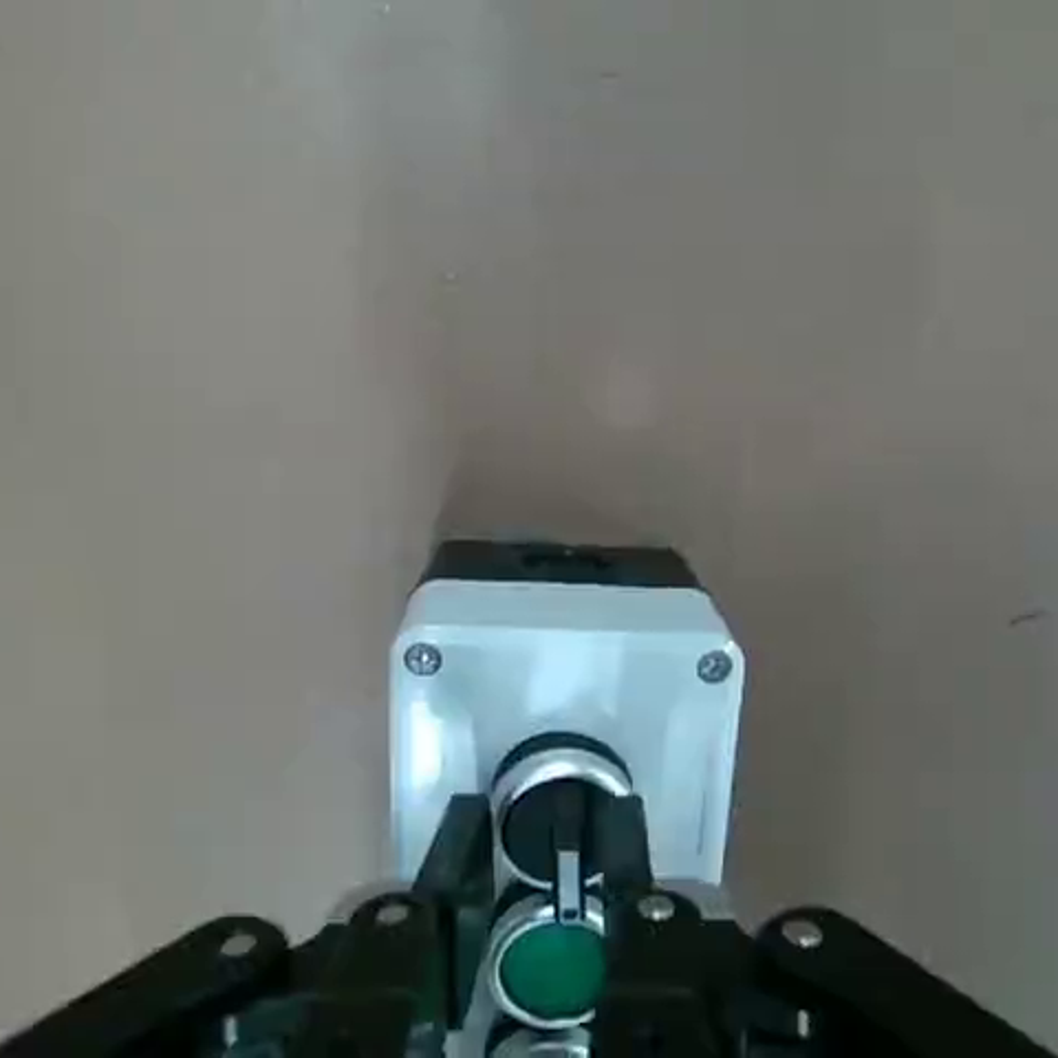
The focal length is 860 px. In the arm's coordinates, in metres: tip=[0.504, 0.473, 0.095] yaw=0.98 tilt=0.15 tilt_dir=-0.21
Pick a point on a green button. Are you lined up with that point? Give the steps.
Green button: pixel (549, 968)
Where the gripper would land: (553, 820)
Gap right in the image: about -0.002 m
Gap up in the image: about -0.035 m
Image right, in the arm's axes = (cos(yaw), sin(yaw)) = (cos(0.98), sin(0.98)) = (0.557, 0.830)
Image up, in the arm's axes = (-sin(yaw), cos(yaw)) = (-0.830, 0.557)
Move = gap right * image right + gap up * image up = -0.002 * (0.557, 0.830) + (-0.035) * (-0.830, 0.557) = (0.028, -0.021) m
Goal = tip + move = (0.504, 0.473) + (0.028, -0.021) = (0.532, 0.452) m
Length of the move = sqrt(0.028^2 + (-0.021)^2) = 0.035 m
Lined up (within 0.02 m)? 0.035 >= 0.02, so no
